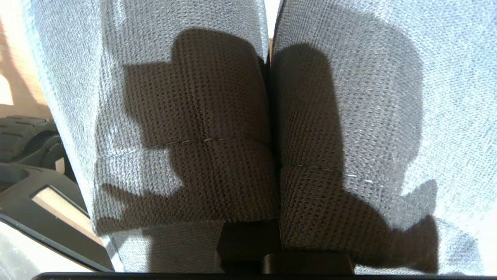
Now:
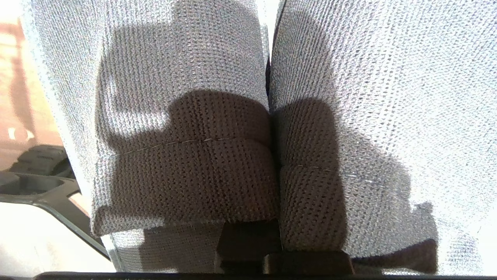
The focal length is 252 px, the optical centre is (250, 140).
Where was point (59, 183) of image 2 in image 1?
[24, 175]
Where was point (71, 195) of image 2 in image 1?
[38, 193]
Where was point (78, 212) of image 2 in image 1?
[46, 215]
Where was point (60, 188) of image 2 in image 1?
[21, 185]
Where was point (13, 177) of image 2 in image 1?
out of view
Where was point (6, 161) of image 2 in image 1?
out of view
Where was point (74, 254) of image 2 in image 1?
[45, 264]
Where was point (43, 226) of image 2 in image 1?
[0, 236]
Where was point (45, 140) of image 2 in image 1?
[17, 107]
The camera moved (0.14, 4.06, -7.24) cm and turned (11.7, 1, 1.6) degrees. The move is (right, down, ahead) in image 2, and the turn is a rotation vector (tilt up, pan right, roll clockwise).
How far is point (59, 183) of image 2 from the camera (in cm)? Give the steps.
Same point in image 1: (24, 175)
Lens distortion: small
With the camera's turn undone = (24, 175) rotated by (-11.7, -1, -1.6) degrees = (5, 238)
Parallax in y = 238 - 183 = 55 px
Pixels from centre = 238 - 140 = 98 px
Depth = (focal length * move down - pixels from centre * move ahead) / parallax = (252 * 4.06 - 98 * (-7.24)) / 55 = (1023.12 - (-709.52)) / 55 = 1732.64 / 55 = 31.5 cm
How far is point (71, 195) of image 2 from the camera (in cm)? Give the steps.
Same point in image 1: (38, 193)
Lens distortion: small
With the camera's turn undone = (38, 193) rotated by (-11.7, -1, -1.6) degrees = (17, 258)
Parallax in y = 258 - 195 = 63 px
Pixels from centre = 258 - 140 = 118 px
Depth = (focal length * move down - pixels from centre * move ahead) / parallax = (252 * 4.06 - 118 * (-7.24)) / 63 = (1023.12 - (-854.32)) / 63 = 1877.44 / 63 = 29.8 cm
